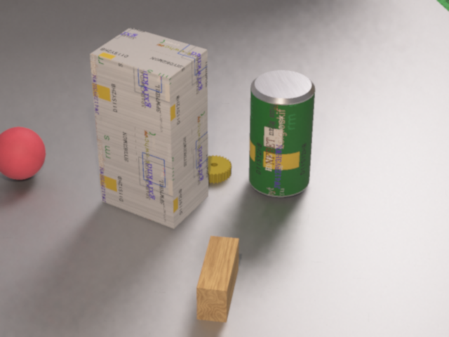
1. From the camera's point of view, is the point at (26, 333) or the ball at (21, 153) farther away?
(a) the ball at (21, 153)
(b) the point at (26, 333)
a
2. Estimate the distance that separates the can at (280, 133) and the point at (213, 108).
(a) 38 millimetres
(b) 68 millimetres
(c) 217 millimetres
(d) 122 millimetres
c
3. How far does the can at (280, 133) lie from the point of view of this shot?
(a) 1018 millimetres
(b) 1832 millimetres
a
